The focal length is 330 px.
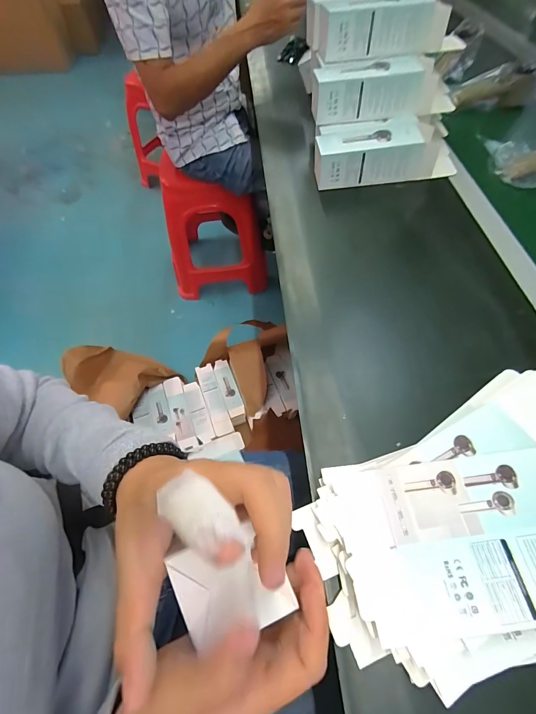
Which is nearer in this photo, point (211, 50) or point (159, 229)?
point (211, 50)

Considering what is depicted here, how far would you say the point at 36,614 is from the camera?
8.03 inches

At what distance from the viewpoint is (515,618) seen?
0.228 m

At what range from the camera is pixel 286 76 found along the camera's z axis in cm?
86.5

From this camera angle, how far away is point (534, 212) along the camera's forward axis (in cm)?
58.4

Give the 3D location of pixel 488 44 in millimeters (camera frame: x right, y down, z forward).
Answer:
(535, -758, 798)

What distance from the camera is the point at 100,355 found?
113.9 centimetres

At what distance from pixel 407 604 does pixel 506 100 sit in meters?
0.917

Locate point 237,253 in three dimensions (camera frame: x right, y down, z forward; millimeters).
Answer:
(-155, -534, 1691)

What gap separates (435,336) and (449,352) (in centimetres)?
2.7

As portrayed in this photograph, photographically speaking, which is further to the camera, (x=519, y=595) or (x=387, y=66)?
(x=387, y=66)

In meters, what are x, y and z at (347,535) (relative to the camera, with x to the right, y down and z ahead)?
(0.063, 0.142, 0.262)

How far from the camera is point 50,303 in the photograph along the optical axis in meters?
1.916

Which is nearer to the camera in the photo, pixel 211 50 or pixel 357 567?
pixel 357 567

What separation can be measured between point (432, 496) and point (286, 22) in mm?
928

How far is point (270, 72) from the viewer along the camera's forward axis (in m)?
0.883

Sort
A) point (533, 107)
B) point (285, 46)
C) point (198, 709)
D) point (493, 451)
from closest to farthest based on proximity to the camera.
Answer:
1. point (198, 709)
2. point (493, 451)
3. point (533, 107)
4. point (285, 46)

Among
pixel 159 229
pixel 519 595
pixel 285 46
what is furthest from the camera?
pixel 159 229

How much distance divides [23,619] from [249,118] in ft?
4.000

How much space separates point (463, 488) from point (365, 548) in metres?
0.096

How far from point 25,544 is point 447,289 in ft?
1.659

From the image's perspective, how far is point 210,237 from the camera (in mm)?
1602

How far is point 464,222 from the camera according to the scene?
45.7 centimetres
